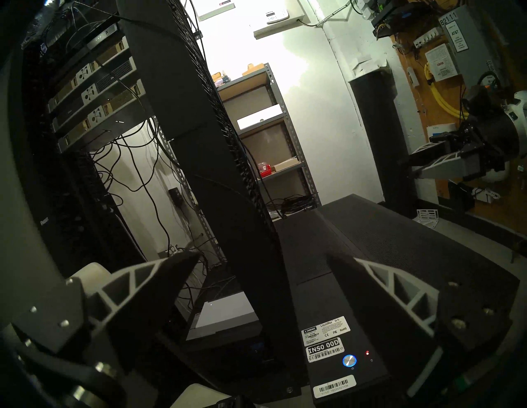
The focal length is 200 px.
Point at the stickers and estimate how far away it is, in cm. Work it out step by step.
Pixel: (324, 332)
Opposite edges: (302, 339), (347, 323)
Size in the image = √((347 − 302)² + (339 − 323)²) = 48 px
Physical size ≈ 7.0 cm
Distance = focal length × physical size / size in the image = 200 × 7.0 / 48 = 29.2 cm
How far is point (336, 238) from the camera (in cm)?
51.4
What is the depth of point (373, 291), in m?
0.073
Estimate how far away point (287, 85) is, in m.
1.639
